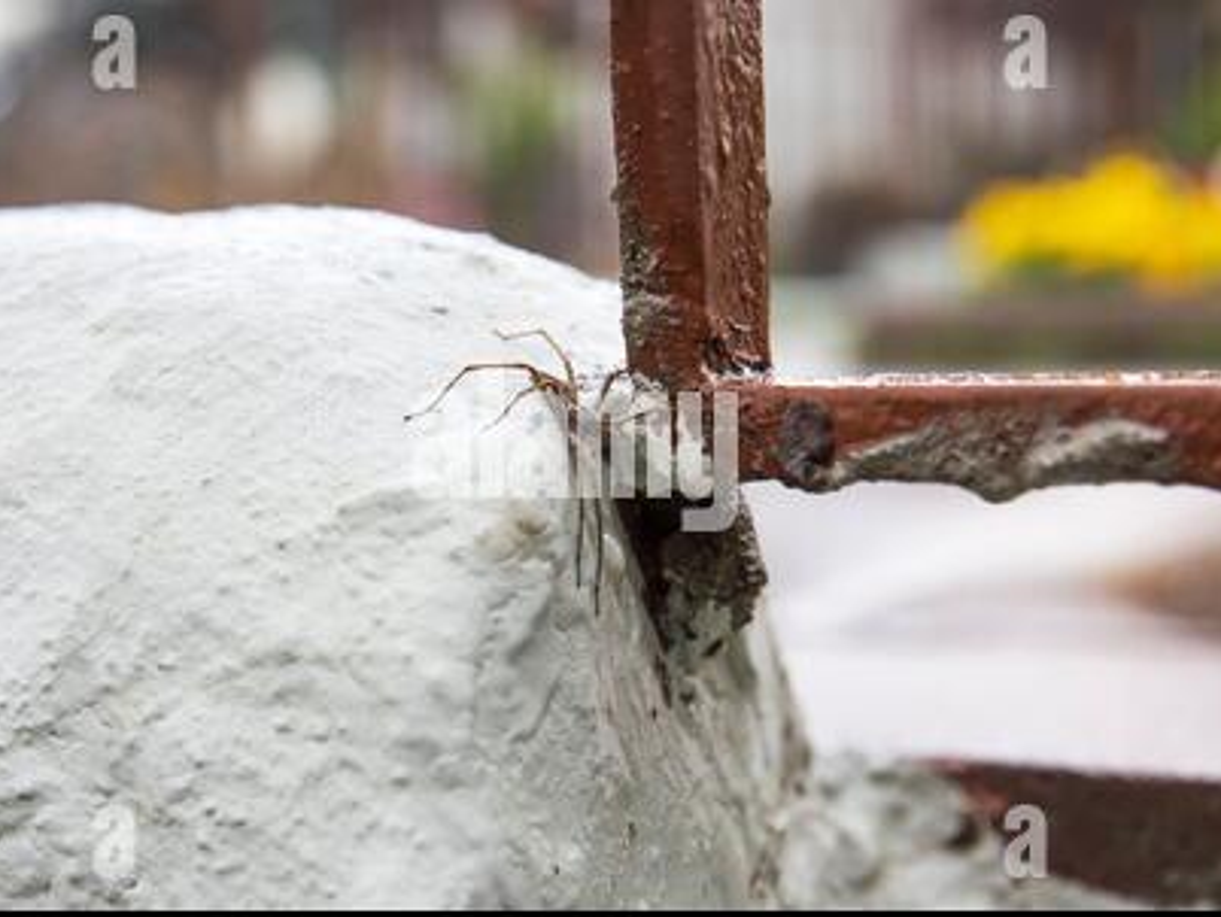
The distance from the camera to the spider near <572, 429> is 22 inches.
